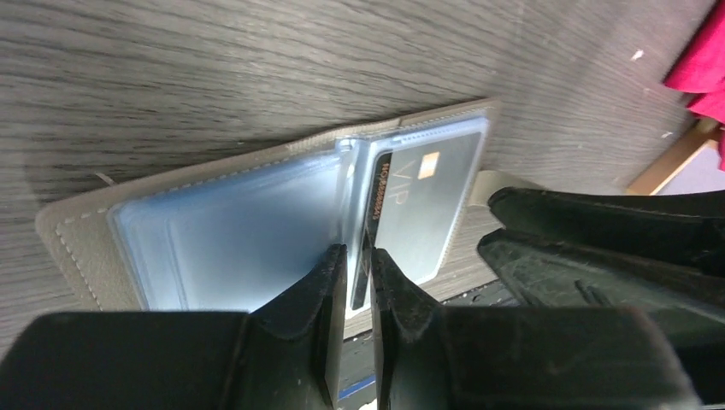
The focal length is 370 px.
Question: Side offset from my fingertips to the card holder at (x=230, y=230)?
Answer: Just about 3.6 centimeters left.

